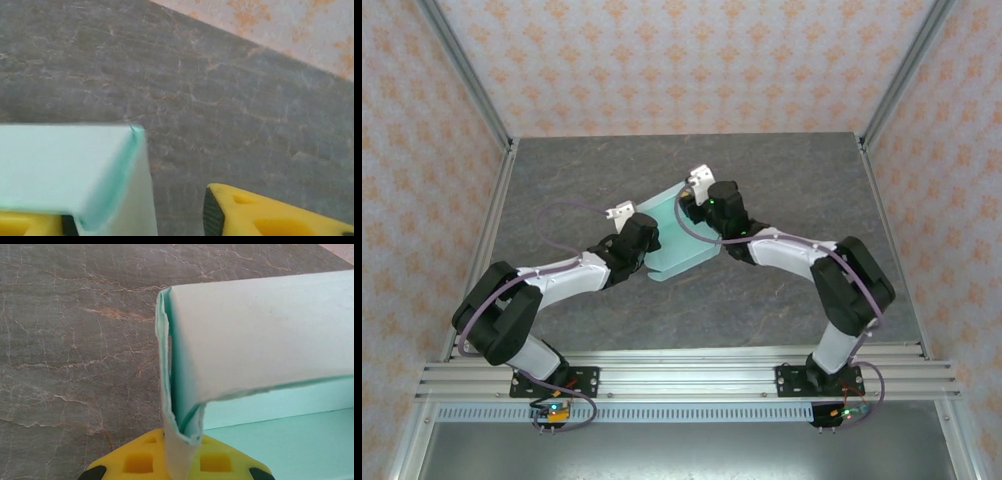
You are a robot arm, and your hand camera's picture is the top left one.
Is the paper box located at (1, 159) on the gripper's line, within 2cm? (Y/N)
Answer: N
